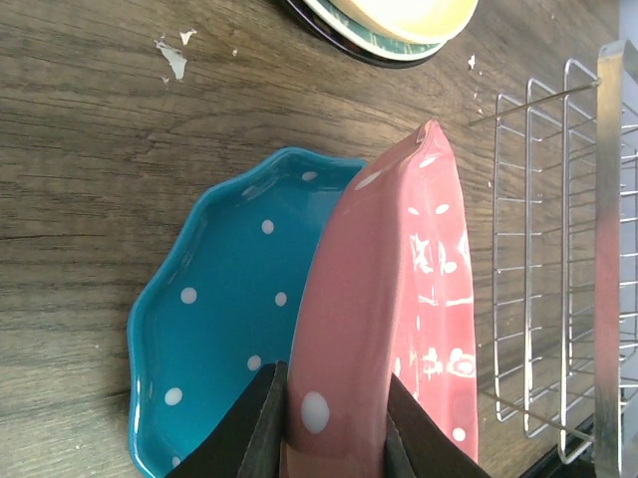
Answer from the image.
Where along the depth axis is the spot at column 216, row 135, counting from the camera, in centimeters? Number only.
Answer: 18.9
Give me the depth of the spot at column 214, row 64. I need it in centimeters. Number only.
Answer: 18.8
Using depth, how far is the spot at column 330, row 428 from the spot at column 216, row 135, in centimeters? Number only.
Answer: 15.5
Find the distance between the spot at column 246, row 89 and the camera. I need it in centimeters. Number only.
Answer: 20.0
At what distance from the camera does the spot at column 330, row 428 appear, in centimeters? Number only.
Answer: 7.1
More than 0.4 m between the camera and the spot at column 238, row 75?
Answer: no
